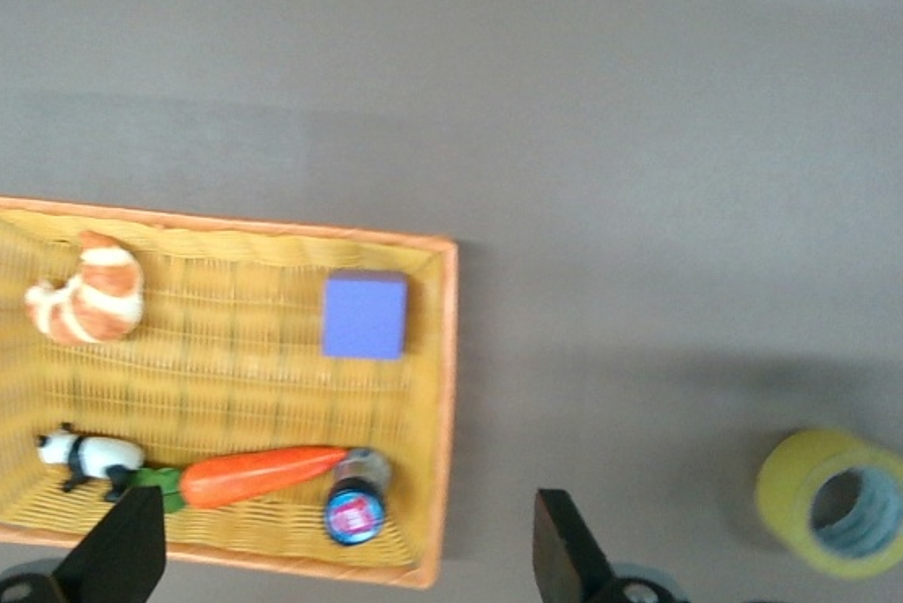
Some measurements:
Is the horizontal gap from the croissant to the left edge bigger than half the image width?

no

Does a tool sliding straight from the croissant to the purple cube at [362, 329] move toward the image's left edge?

no

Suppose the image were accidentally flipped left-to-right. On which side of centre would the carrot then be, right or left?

right

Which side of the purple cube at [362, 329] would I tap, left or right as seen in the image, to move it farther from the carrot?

left

